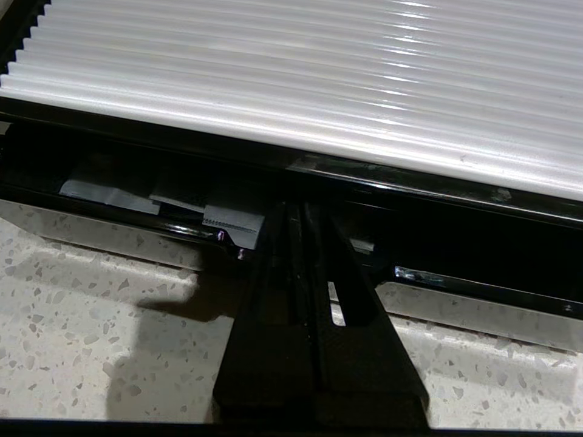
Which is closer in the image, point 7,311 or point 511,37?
point 511,37

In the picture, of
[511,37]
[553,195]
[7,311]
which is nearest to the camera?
[553,195]

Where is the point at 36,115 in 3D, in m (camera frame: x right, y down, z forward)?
(-0.071, -0.029, 0.106)

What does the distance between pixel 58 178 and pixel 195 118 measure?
0.058 meters

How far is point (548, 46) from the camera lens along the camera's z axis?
12.0cm

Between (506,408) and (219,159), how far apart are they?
133mm

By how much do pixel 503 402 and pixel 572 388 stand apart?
0.026 meters

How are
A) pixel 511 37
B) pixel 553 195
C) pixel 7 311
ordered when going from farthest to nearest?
1. pixel 7 311
2. pixel 511 37
3. pixel 553 195

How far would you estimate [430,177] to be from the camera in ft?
0.332

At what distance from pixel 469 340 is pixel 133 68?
14.8 centimetres

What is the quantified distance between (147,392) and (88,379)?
0.076 feet

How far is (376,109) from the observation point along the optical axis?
0.356ft

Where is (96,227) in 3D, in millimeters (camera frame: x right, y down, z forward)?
(-60, 3, 118)

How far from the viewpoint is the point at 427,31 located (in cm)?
12.1

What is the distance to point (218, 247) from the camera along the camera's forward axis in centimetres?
11.1

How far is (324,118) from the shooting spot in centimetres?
10.7

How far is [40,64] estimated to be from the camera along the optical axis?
113 mm

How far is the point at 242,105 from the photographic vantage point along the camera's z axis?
108mm

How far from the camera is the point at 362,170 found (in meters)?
0.102

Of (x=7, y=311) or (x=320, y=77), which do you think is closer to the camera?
(x=320, y=77)

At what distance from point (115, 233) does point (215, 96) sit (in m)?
0.052

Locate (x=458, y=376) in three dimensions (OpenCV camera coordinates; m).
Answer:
(0.061, 0.057, 0.147)

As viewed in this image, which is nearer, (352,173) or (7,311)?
(352,173)
